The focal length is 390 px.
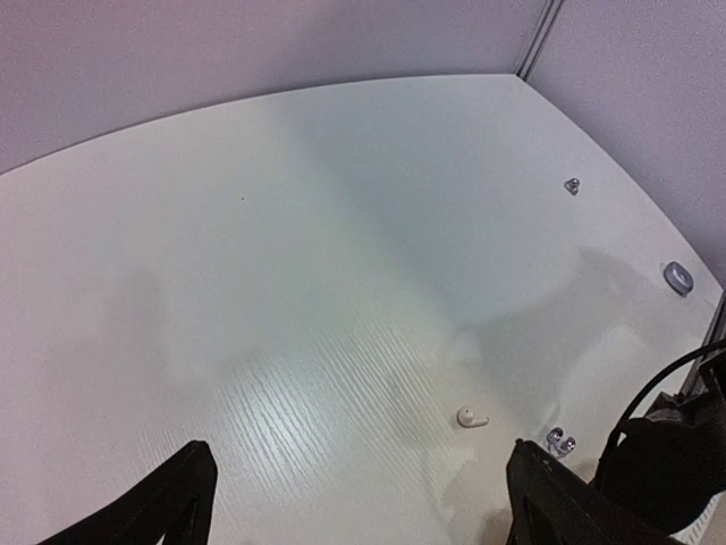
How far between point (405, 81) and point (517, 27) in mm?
349

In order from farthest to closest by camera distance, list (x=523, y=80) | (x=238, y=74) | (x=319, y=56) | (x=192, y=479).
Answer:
(x=523, y=80) → (x=319, y=56) → (x=238, y=74) → (x=192, y=479)

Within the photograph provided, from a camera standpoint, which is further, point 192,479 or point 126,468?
point 126,468

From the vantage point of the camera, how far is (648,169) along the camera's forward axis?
678mm

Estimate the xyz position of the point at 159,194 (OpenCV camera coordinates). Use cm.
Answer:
(-23.2, -8.4, 40.1)

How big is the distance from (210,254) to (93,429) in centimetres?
20.4

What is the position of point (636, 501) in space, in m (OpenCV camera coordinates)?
(0.131, 0.111, 0.127)

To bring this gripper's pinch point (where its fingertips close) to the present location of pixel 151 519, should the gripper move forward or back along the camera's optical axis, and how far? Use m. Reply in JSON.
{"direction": "back", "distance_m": 0.034}

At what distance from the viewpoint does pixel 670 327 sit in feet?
1.49

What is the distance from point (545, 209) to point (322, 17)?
0.44m

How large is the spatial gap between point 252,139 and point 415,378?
0.36 m

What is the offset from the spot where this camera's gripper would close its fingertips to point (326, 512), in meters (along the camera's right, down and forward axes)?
(-0.027, 0.139, 0.168)

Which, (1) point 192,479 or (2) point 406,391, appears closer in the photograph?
(1) point 192,479

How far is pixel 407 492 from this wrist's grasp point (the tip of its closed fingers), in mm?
234

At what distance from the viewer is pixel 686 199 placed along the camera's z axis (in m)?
0.62

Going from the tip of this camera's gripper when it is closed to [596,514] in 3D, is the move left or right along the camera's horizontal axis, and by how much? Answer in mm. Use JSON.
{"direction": "right", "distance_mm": 46}

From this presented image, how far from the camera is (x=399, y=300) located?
1.271 ft

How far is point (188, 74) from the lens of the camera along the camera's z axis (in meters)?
0.46

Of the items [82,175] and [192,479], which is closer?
[192,479]

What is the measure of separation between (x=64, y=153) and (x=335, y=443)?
50.2 cm

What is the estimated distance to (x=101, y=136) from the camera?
43.7 centimetres

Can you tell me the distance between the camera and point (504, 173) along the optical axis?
55.7 centimetres

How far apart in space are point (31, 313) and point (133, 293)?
0.12 meters

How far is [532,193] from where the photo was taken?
544 millimetres

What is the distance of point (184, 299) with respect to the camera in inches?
13.36

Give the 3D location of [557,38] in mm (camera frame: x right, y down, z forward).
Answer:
(481, -558, 744)

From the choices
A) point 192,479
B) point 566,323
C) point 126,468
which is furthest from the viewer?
point 566,323
